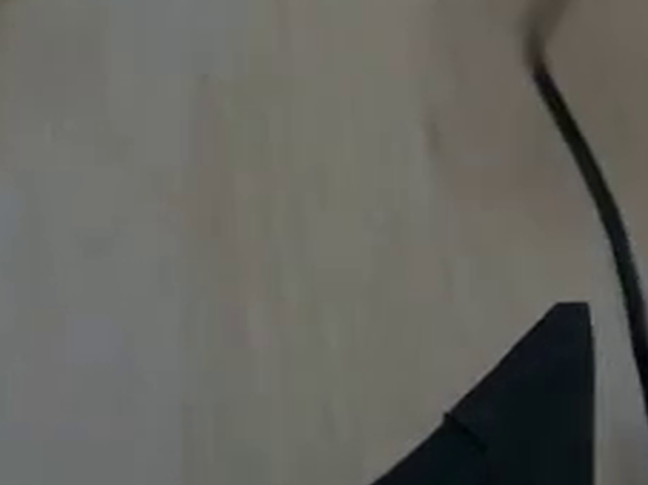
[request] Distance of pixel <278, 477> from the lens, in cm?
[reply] That's 13.9 centimetres.
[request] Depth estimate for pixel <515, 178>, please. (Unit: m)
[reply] Estimated at 0.145 metres.
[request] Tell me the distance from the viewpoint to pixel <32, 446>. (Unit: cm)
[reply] Roughly 16.0 centimetres from the viewpoint.
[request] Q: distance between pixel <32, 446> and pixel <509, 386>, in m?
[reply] Somewhere around 0.100 metres.
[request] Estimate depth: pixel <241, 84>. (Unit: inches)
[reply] Roughly 7.0 inches.
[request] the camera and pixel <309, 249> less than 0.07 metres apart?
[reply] No
